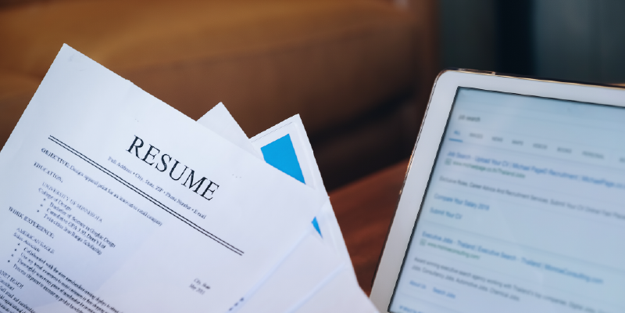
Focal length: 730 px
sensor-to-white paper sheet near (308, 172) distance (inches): 22
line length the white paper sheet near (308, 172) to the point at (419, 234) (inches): 4
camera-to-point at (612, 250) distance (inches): 21
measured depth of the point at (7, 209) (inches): 21
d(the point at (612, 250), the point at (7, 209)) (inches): 17
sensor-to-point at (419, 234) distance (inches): 24
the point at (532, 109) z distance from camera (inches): 23
